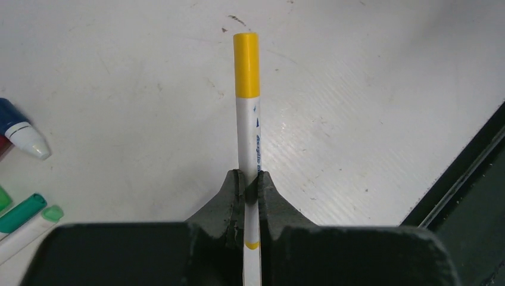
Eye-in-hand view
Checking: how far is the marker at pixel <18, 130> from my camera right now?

184 mm

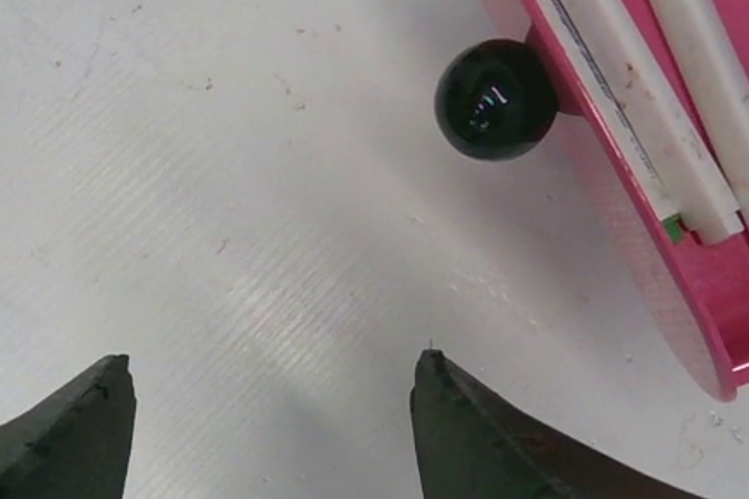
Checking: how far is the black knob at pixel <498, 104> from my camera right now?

180 mm

